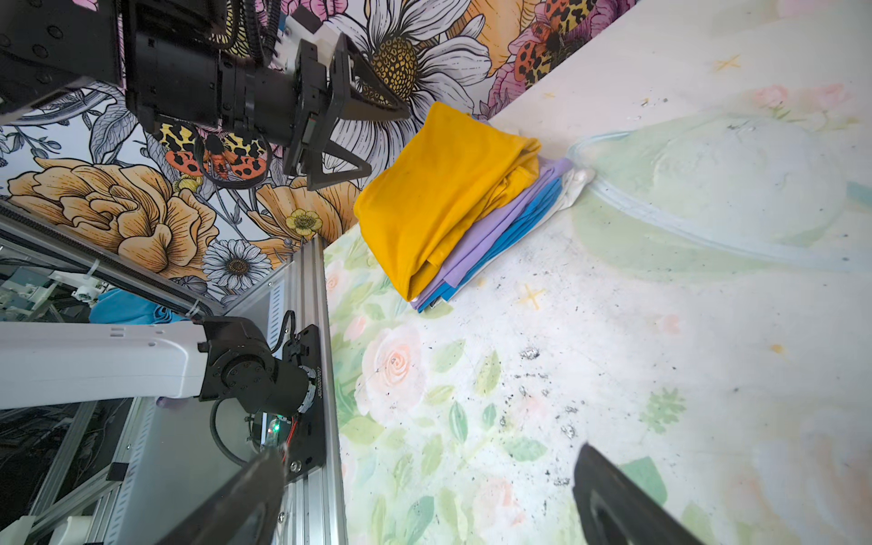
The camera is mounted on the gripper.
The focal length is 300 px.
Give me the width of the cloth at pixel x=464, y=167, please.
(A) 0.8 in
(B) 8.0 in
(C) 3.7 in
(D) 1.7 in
B
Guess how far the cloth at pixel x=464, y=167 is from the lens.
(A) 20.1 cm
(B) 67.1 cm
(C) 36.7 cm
C
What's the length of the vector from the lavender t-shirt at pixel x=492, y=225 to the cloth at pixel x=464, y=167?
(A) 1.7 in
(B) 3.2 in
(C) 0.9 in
B
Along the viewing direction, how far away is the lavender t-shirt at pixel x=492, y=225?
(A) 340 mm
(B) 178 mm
A
